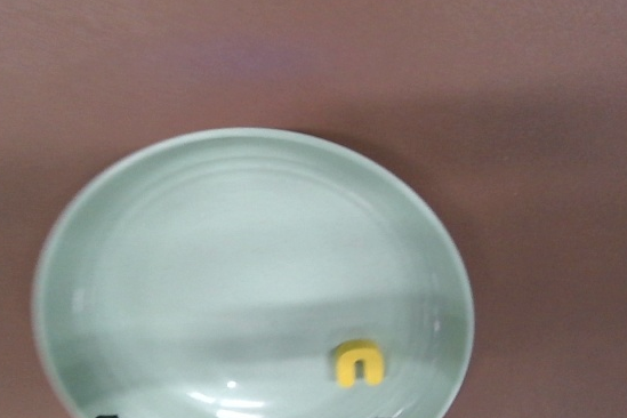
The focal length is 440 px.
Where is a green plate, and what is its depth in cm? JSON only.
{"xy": [233, 255], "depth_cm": 20.6}
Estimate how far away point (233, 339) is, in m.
0.224
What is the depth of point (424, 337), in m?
0.208
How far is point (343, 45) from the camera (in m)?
0.172
